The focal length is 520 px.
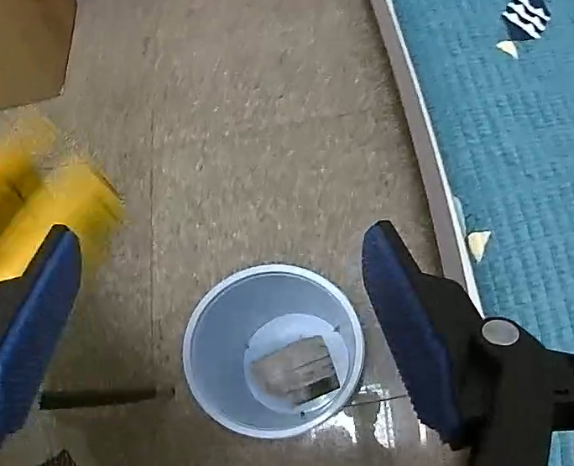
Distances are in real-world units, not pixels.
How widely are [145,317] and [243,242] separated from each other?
0.252 metres

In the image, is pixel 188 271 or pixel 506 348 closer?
pixel 506 348

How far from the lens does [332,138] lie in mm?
1088

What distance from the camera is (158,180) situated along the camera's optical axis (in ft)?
3.676

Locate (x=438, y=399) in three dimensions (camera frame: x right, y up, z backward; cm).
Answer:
(2.5, -2.9, -8.2)

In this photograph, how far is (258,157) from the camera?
1.103 metres

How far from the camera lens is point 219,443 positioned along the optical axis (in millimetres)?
920

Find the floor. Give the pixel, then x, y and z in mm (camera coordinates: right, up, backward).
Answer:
(220, 102), at (-153, 299, -1161)

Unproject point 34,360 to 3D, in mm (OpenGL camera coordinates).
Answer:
(-44, -25, -84)

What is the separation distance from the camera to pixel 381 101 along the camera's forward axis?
1.096 meters

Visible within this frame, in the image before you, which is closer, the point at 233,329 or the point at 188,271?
the point at 233,329

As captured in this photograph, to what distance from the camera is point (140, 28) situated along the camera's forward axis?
127.5 centimetres

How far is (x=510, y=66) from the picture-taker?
23.55 inches

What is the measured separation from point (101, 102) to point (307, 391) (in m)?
0.857

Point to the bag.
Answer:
(17, 203)

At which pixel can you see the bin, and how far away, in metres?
(274, 363), 0.908 metres

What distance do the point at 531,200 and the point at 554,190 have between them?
0.032 meters

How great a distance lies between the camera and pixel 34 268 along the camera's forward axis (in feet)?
0.310

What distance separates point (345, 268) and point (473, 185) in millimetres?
460

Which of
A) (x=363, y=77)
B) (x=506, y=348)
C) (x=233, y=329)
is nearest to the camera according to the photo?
(x=506, y=348)
